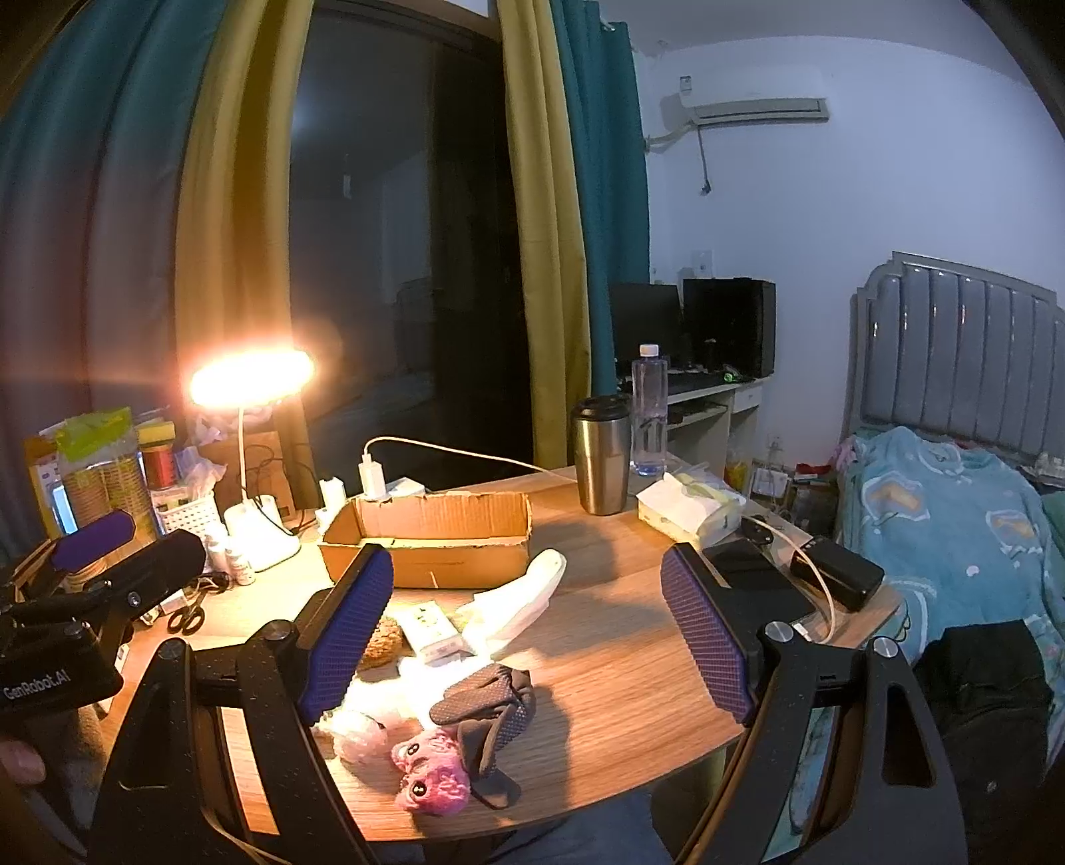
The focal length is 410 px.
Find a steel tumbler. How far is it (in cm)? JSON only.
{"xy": [600, 418], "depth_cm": 55.7}
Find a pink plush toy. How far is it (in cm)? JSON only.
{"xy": [426, 770], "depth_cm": 20.7}
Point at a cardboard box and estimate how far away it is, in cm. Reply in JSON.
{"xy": [434, 529], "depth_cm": 56.4}
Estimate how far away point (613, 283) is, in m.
1.57
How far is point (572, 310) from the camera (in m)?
1.17
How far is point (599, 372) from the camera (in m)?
1.26
